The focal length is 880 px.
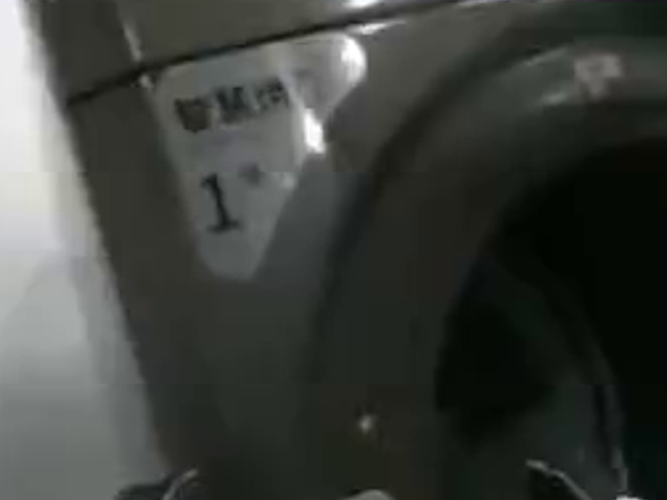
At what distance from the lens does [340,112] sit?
482 mm

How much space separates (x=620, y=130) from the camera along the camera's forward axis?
0.539 metres

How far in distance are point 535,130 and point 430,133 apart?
70 mm

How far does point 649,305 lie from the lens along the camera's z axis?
22.91 inches

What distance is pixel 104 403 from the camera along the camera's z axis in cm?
110.6

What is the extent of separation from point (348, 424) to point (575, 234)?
21.1 centimetres

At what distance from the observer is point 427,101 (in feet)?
1.631

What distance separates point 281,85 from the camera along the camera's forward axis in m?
0.477

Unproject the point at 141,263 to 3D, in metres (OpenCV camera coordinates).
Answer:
(-0.102, 0.007, 0.461)

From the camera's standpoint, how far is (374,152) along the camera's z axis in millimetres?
485

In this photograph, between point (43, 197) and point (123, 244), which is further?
point (43, 197)

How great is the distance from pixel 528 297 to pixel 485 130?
0.387 feet

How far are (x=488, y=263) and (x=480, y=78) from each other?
0.112 metres

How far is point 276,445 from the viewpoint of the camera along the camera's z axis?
0.447 metres

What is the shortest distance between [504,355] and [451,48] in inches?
7.46

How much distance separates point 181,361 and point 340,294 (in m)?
0.091

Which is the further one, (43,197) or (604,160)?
(43,197)

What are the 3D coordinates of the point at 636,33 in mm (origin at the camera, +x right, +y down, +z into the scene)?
(187, -134, 544)

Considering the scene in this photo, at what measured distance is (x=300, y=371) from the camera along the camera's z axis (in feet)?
1.491

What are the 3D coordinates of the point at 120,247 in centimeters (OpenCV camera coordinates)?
(-11.4, -0.1, 46.6)
